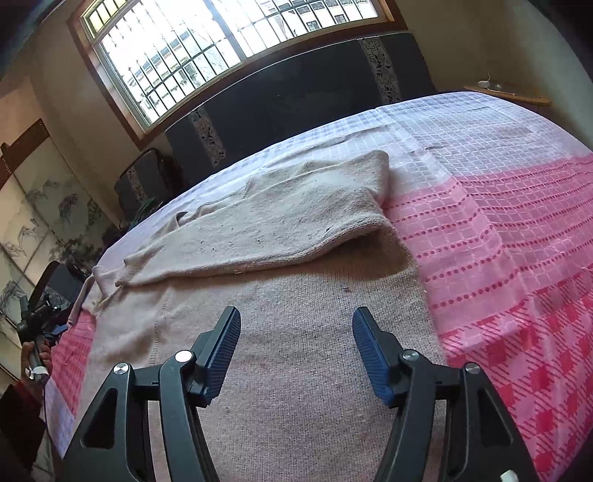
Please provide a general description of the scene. A beige knitted garment lies partly folded on a patterned cloth, with two dark gripper jaws in the foreground. Behind it are a dark padded panel with patterned strips and a bright window with bars. At the left edge, a hand is visible near a dark device.
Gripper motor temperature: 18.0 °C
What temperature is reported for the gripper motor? The reported gripper motor temperature is 18.0 °C.
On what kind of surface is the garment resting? It is resting on a surface covered with a pink and white patterned cloth.
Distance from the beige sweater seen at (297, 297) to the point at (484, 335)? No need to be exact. 0.13 meters.
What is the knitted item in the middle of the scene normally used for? It is normally worn on the upper body to keep a person warm.
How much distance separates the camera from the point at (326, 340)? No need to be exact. 0.13 meters.
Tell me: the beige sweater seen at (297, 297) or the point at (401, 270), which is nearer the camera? The point at (401, 270).
